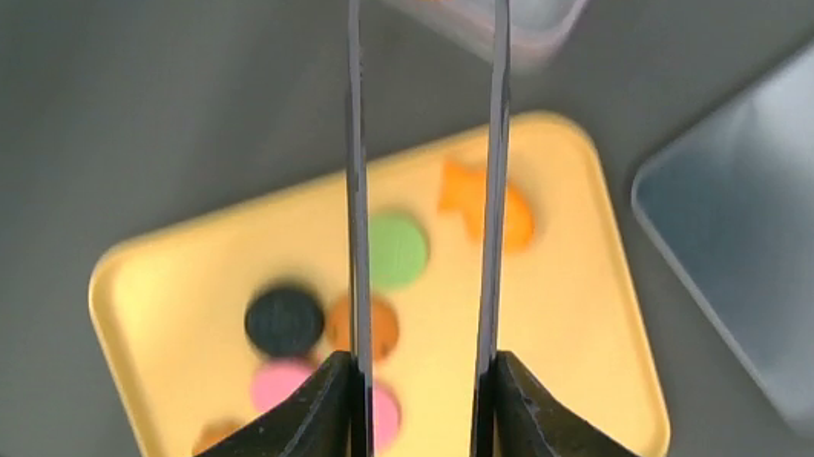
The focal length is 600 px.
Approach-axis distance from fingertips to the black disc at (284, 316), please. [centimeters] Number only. 12.7
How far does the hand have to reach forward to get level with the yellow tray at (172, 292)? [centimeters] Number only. 14.6
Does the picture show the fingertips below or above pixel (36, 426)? above
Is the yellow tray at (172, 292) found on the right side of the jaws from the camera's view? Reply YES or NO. NO
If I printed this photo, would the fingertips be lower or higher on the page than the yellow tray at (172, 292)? lower
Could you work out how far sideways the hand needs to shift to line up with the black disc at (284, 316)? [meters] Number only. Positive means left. +0.085
